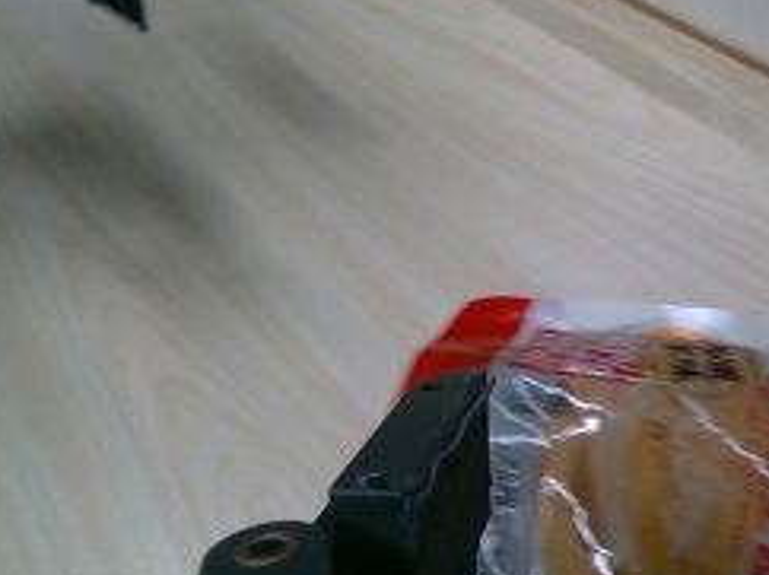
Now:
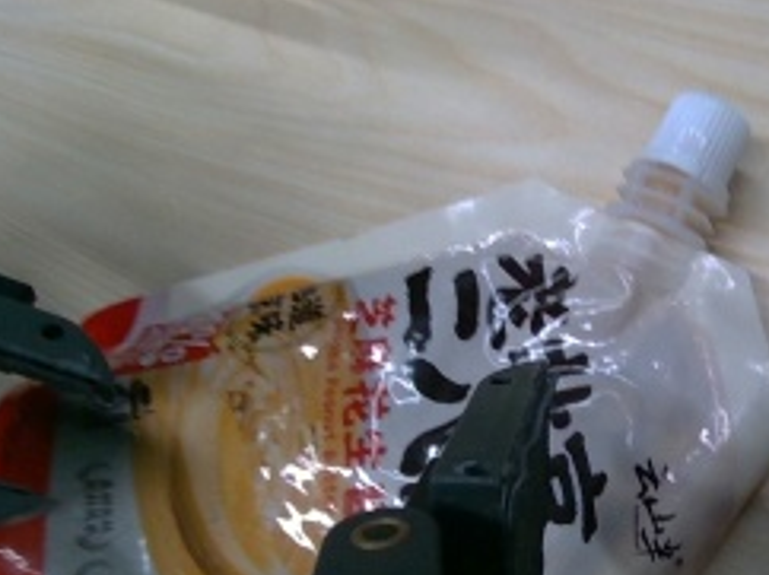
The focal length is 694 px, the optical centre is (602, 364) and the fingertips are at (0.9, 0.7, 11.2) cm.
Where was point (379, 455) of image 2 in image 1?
out of view
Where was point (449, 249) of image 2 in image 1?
out of view
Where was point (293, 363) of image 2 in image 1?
[716, 414]
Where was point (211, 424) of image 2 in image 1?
[625, 442]
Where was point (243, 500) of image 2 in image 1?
[650, 521]
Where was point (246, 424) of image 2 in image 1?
[661, 453]
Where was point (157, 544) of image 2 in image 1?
[551, 532]
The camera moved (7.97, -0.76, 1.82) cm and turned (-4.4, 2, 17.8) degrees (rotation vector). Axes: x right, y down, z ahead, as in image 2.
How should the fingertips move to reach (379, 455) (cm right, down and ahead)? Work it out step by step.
Match in image 1: out of view, so can't triangulate
Depth by eye ≈ 12.5 cm
Right of the camera = (x − centre x) × depth / focal length = (379 − 602) × 12.5 / 694 = -4.0 cm
Down from the camera = (y − centre y) × depth / focal length = (455 − 364) × 12.5 / 694 = 1.6 cm
From the fingertips = (right, down, depth) − fingertips = (-4.0, 1.6, 12.5) − (0.9, 0.7, 11.2) = (-4.9, 0.9, 1.3) cm
Between the fingers? maybe
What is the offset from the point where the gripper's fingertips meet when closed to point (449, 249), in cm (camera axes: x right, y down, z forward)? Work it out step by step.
Match in image 1: out of view, so can't triangulate
Depth by eye ≈ 14.7 cm
Right of the camera = (x − centre x) × depth / focal length = (449 − 602) × 14.7 / 694 = -3.2 cm
Down from the camera = (y − centre y) × depth / focal length = (249 − 364) × 14.7 / 694 = -2.4 cm
From the fingertips = (right, down, depth) − fingertips = (-3.2, -2.4, 14.7) − (0.9, 0.7, 11.2) = (-4.1, -3.1, 3.5) cm
Between the fingers? no
